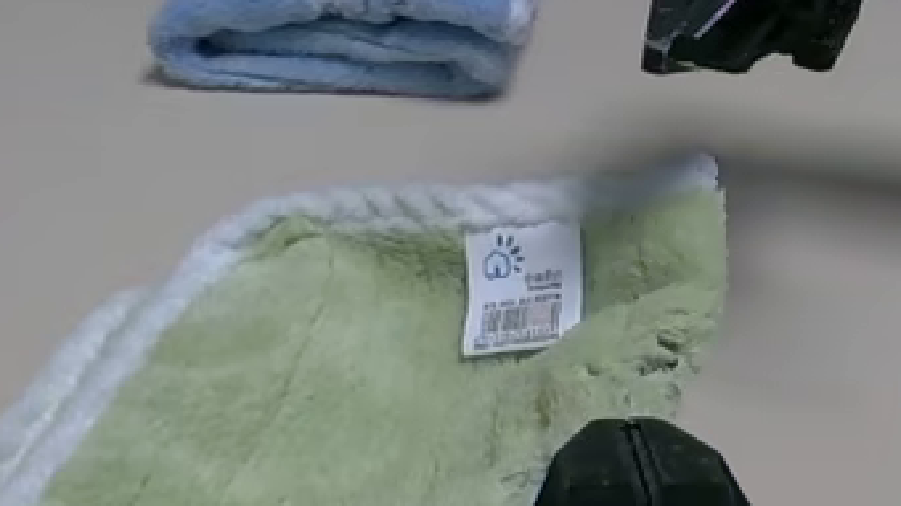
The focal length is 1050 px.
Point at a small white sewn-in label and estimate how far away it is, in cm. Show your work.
Location: (523, 271)
Edge pixels: (522, 229), (522, 351)
Size in pixels = 351 - 229 = 122 px
True size ≈ 2.8 cm
Depth = focal length × true size / size in pixels = 1050 × 2.8 / 122 = 24.1 cm
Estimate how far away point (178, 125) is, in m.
0.43
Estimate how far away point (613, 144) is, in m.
0.43
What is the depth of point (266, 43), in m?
0.46
